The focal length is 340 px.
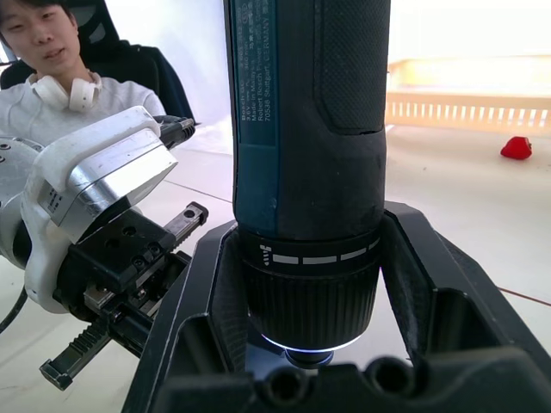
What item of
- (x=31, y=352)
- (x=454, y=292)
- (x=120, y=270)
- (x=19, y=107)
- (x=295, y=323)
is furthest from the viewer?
(x=19, y=107)

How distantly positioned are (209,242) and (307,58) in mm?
47

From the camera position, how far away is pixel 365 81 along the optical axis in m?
0.068

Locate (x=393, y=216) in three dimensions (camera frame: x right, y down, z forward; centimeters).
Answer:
(2.9, 0.3, 8.2)

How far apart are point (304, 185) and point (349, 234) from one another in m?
0.016

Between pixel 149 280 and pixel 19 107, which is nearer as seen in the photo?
pixel 149 280

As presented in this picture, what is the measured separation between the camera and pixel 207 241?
0.084 metres

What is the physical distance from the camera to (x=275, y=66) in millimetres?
66

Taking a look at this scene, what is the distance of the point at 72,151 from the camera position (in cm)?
11.1

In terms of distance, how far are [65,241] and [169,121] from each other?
0.077 meters

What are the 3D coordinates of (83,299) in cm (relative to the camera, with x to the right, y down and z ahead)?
(-8.9, 4.4, 15.7)

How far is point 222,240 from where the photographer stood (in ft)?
0.273

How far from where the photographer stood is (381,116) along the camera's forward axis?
7.4 cm

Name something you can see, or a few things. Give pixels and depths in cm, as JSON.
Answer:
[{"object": "person", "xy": [52, 77], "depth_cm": 81.4}]

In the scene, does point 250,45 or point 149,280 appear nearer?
point 250,45

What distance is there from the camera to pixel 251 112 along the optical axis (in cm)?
7.1

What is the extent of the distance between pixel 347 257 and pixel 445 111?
14.94 inches

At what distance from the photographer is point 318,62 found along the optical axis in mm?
65
